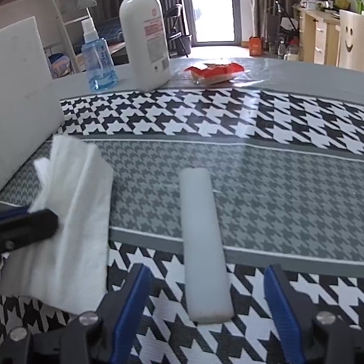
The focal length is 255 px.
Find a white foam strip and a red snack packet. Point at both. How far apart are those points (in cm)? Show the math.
White foam strip: pixel (206, 228), depth: about 15.5 cm
Red snack packet: pixel (216, 71), depth: about 30.1 cm
Gap across the image: about 18.9 cm
Depth gap = 30.1 - 15.5 = 14.6 cm
Distance = sqrt(gap across the image^2 + depth gap^2) = sqrt(18.9^2 + 14.6^2) = 23.9 cm
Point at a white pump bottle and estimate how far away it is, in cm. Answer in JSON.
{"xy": [146, 33], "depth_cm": 26.9}
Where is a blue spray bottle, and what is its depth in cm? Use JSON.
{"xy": [98, 60], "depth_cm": 33.5}
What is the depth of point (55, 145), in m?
0.16
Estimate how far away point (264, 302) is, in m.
0.12
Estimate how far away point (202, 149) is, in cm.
22.0
